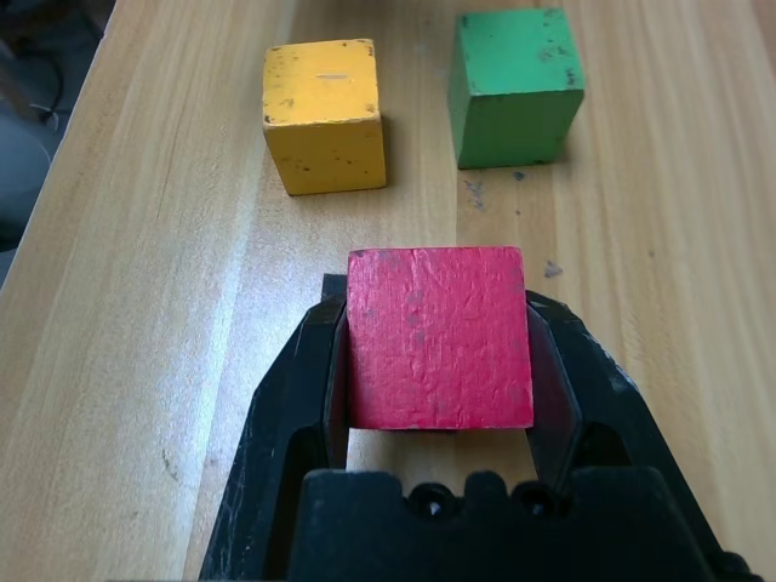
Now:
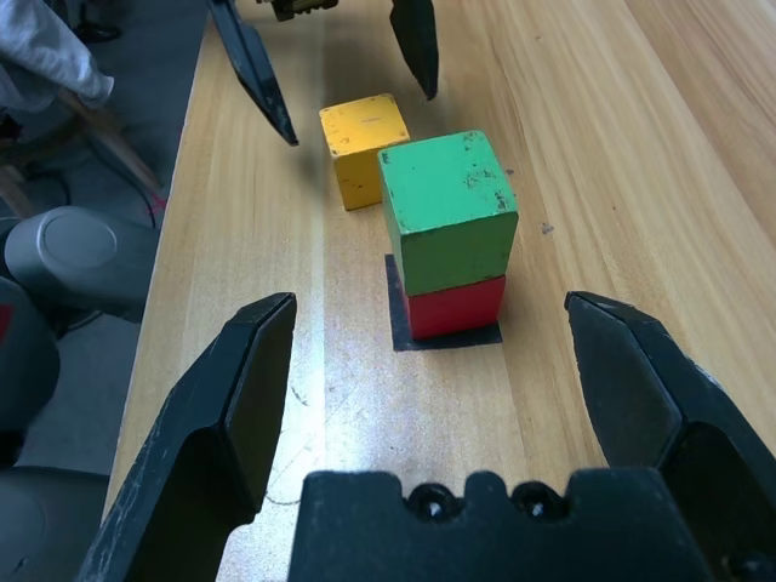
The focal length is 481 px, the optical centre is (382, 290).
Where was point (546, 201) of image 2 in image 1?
[560, 228]
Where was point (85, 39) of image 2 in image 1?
out of view
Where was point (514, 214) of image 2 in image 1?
moved
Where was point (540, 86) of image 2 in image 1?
[586, 52]
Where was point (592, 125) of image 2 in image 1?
[646, 122]
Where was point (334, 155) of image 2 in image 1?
[267, 124]
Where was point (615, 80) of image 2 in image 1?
[692, 58]
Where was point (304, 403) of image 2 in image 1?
[174, 476]
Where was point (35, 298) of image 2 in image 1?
out of view
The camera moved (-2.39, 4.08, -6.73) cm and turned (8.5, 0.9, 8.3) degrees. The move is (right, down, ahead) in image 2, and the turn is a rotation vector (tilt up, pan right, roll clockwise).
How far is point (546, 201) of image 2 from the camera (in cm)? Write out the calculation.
Same point in image 1: (560, 228)
Lens distortion: small
Corrected for the turn = (560, 228) rotated by (-8.5, -0.9, -8.3) degrees = (544, 276)
Shift in y = 276 - 201 = 75 px
Pixels from centre = 276 - 290 = -14 px
Depth = (focal length * move down - pixels from centre * move ahead) / shift = (481 * 4.08 - (-14) * (-6.73)) / 75 = (1962.48 - 94.22) / 75 = 1868.26 / 75 = 24.9 cm
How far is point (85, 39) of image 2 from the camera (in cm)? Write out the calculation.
Same point in image 1: out of view, so can't triangulate
Estimated depth ≈ 172.5 cm
